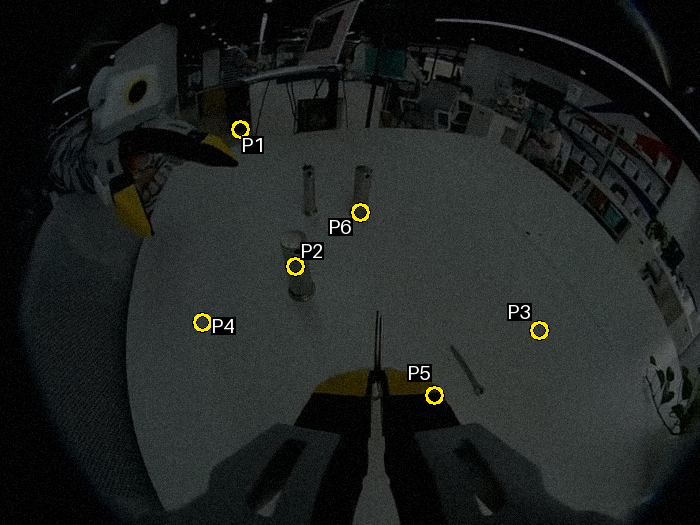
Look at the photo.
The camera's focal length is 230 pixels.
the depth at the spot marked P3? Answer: The spot marked P3 appears at a camera distance of 20.6 cm.
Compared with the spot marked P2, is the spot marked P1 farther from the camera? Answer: yes
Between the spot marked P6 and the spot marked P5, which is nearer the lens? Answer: For the spot marked P5 versus the spot marked P6, closer to the camera is the spot marked P5.
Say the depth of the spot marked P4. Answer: The spot marked P4 sits 17.1 cm from the camera.
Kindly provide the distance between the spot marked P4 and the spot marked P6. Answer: The vector from the spot marked P4 to the spot marked P6 has a length of 21.5 cm.
